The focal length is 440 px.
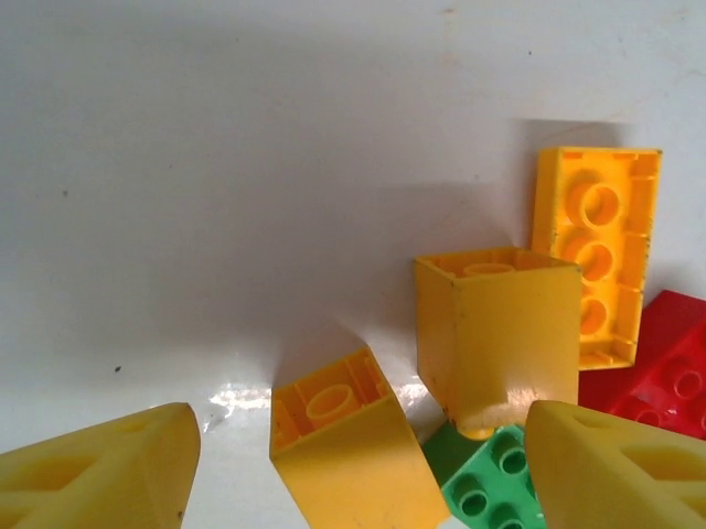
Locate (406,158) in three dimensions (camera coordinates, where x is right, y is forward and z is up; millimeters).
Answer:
(15, 120, 29)

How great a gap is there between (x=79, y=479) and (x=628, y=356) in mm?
138

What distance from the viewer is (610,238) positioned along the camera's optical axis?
0.406 ft

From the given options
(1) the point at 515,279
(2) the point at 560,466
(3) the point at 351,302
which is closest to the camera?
(2) the point at 560,466

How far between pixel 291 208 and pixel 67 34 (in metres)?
0.067

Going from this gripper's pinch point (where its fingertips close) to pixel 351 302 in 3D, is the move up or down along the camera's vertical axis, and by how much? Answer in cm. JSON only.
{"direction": "up", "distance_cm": 2.4}

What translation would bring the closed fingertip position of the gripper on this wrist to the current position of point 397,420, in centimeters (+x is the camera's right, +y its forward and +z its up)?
(0.9, 0.6, -0.1)

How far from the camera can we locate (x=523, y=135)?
12.5 cm

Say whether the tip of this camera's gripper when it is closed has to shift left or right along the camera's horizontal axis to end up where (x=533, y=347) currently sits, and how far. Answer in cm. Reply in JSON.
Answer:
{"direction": "right", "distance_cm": 4.1}

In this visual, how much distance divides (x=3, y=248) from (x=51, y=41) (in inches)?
2.04

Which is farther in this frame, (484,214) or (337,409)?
(484,214)

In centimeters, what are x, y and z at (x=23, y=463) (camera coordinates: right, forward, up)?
(-5.1, 6.7, -3.1)

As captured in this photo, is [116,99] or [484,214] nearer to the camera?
[116,99]

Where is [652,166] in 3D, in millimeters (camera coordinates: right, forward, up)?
(82, 118, 27)

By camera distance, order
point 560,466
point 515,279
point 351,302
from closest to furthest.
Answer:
point 560,466 → point 515,279 → point 351,302

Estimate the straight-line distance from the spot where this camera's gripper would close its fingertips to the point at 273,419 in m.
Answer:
0.027

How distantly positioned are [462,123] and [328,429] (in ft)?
0.288

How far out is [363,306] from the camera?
126 mm

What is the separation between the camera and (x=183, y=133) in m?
0.110

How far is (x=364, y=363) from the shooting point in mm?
122

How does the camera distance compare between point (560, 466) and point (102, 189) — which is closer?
point (560, 466)

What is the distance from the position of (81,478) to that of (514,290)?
8.9 centimetres

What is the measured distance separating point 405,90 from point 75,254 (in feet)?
0.317

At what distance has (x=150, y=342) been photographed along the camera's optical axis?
118mm

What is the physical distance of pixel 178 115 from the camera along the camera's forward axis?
109 mm

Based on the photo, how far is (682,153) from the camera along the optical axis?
0.441ft

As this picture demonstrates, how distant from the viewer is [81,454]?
0.233ft
